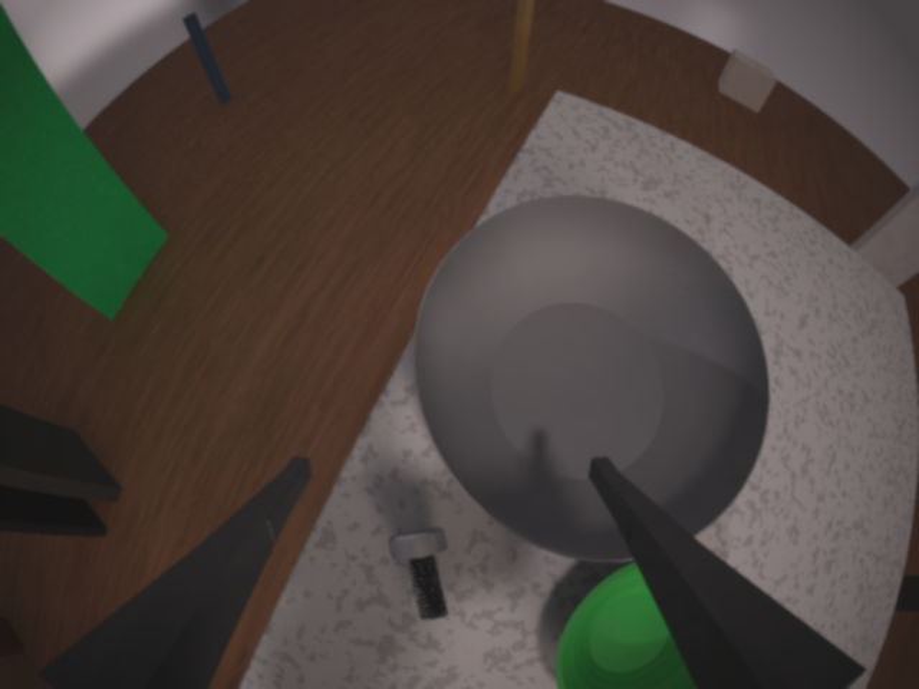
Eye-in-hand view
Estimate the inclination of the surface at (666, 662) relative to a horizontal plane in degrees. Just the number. 44
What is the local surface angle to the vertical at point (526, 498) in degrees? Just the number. 49
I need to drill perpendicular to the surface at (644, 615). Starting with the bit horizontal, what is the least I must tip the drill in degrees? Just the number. 90
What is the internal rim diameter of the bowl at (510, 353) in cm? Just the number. 18.9
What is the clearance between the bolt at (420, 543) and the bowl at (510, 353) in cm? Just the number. 3.1
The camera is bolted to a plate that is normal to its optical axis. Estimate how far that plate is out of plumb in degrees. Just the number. 68
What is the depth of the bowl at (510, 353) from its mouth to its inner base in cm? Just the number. 6.0
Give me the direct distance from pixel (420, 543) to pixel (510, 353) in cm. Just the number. 12.1
